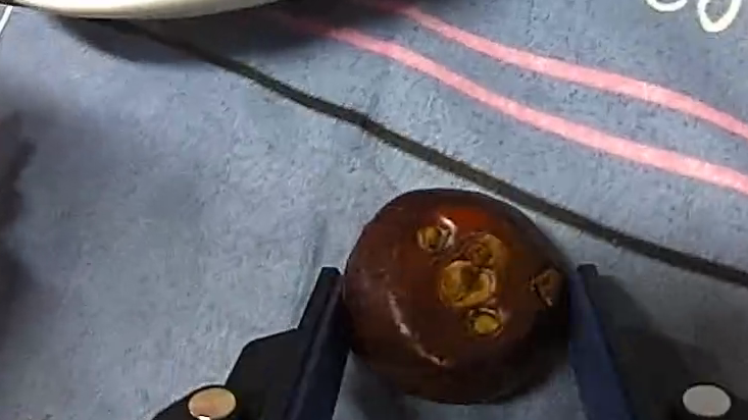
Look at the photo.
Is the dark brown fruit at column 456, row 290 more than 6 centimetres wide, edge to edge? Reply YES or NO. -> NO
